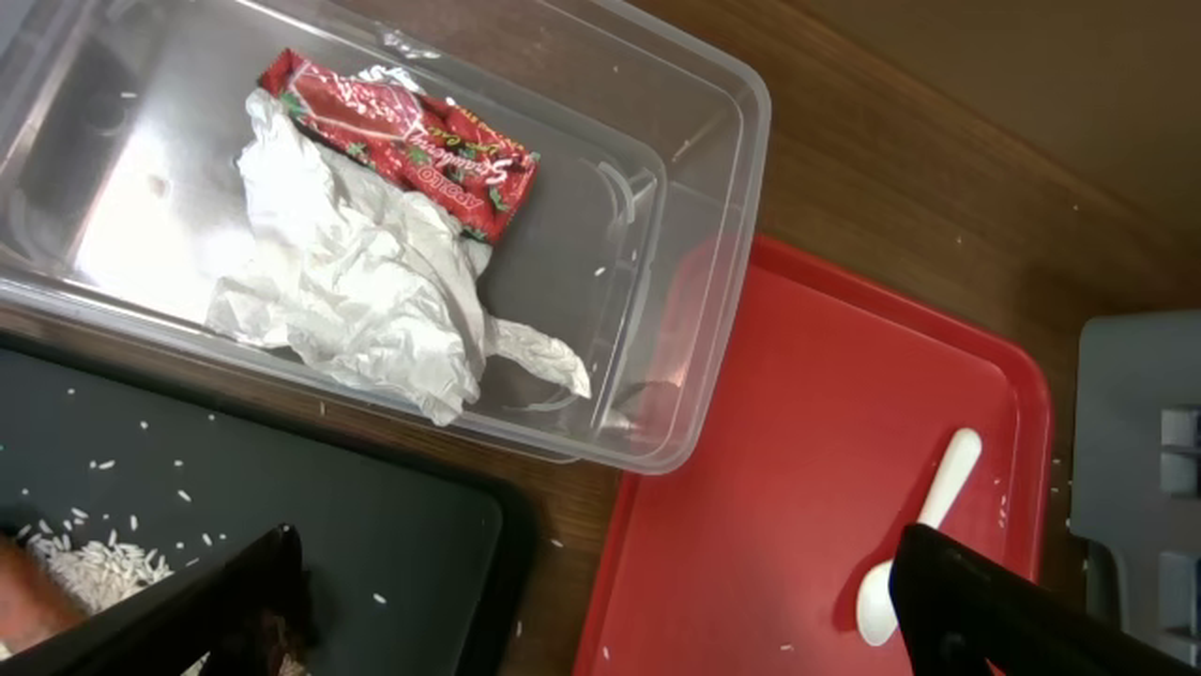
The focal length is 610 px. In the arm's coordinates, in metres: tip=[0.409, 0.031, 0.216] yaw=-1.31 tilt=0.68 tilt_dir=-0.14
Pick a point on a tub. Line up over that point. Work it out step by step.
Tub: pixel (714, 282)
Going straight down, the gripper lands at: (464, 473)
Gap right in the picture ≈ 0.092 m
Gap up in the picture ≈ 0.083 m
Picture right, in the arm's axes = (cos(yaw), sin(yaw)) = (cos(-1.31), sin(-1.31)) = (0.258, -0.966)
Picture up, in the arm's axes = (-sin(yaw), cos(yaw)) = (0.966, 0.258)
Move = gap right · picture right + gap up · picture up = 0.092 · (0.258, -0.966) + 0.083 · (0.966, 0.258) = (0.104, -0.067) m
New position = tip + move = (0.409, 0.031) + (0.104, -0.067) = (0.513, -0.036) m
Distance to move = √(0.104² + (-0.067)²) = 0.124 m
Lined up already (within 0.02 m)? 0.124 ≥ 0.02, so no
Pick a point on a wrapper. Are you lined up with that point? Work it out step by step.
Wrapper: pixel (406, 139)
Going straight down, the gripper lands at: (464, 473)
Gap right in the picture ≈ -0.038 m
Gap up in the picture ≈ 0.165 m
Picture right, in the arm's axes = (cos(yaw), sin(yaw)) = (cos(-1.31), sin(-1.31)) = (0.258, -0.966)
Picture up, in the arm's axes = (-sin(yaw), cos(yaw)) = (0.966, 0.258)
Move = gap right · picture right + gap up · picture up = -0.038 · (0.258, -0.966) + 0.165 · (0.966, 0.258) = (0.150, 0.079) m
New position = tip + move = (0.409, 0.031) + (0.150, 0.079) = (0.559, 0.110) m
Distance to move = √(0.150² + 0.079²) = 0.170 m
Lined up (within 0.02 m)? 0.170 ≥ 0.02, so no
